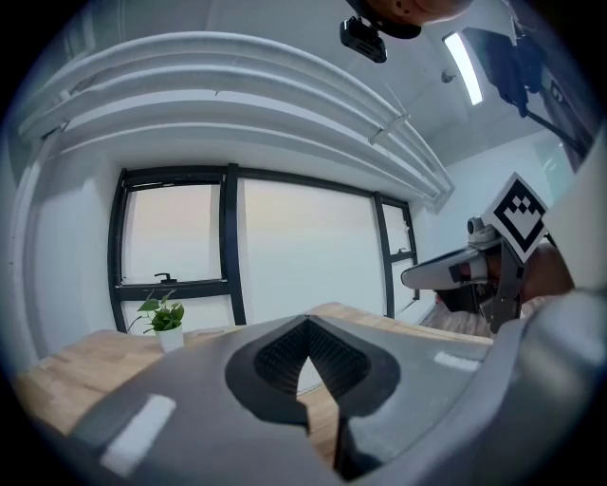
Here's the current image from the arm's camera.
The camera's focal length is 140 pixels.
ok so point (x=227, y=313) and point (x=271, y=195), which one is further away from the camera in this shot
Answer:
point (x=271, y=195)
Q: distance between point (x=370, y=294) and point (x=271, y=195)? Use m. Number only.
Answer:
1.47
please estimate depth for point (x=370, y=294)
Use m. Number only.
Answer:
1.51
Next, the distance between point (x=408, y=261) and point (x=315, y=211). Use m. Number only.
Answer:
1.74
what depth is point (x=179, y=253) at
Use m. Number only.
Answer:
0.77
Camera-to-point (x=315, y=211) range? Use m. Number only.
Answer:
1.31
